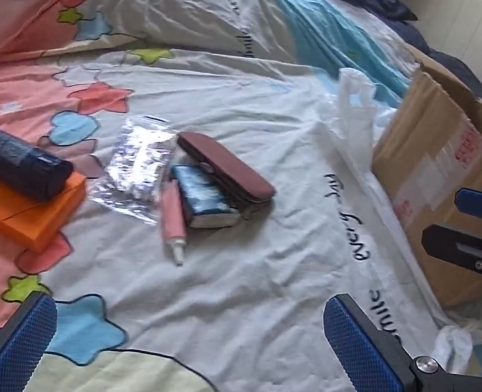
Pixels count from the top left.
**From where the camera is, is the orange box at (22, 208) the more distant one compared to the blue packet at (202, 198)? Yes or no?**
No.

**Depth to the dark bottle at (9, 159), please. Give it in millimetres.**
208 millimetres.

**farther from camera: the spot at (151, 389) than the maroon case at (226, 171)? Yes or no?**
No.

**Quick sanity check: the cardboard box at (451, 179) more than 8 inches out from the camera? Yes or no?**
Yes.

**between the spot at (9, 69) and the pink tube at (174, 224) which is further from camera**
The spot at (9, 69).

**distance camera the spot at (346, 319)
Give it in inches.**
3.9 inches.

